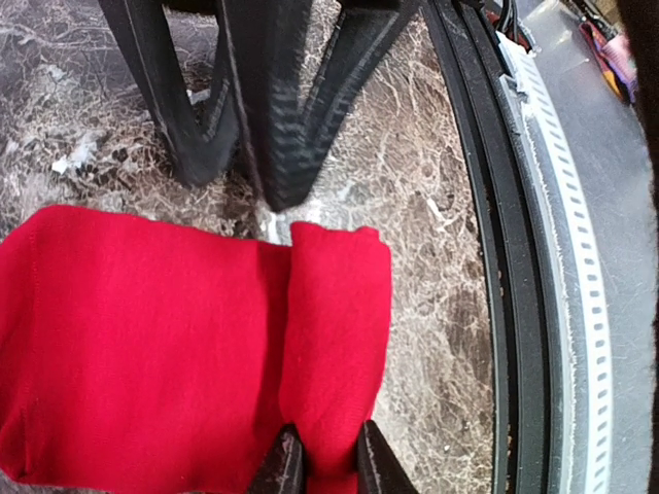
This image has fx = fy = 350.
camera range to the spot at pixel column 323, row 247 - 9.4 cm
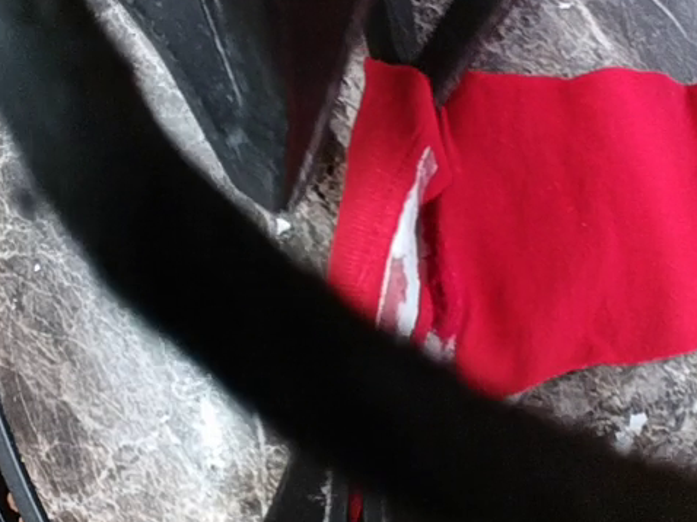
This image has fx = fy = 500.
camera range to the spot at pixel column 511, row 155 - 12.1 cm
